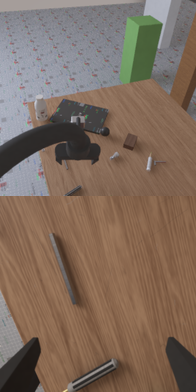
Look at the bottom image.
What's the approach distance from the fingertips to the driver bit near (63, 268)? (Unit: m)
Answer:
0.072 metres or so.
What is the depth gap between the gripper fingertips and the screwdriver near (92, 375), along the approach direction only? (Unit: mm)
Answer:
31 millimetres along the approach axis.
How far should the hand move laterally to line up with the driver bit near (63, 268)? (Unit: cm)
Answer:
Something like 4.3 centimetres to the left.
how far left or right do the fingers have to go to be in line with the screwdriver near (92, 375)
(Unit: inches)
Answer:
0.5 inches to the left.
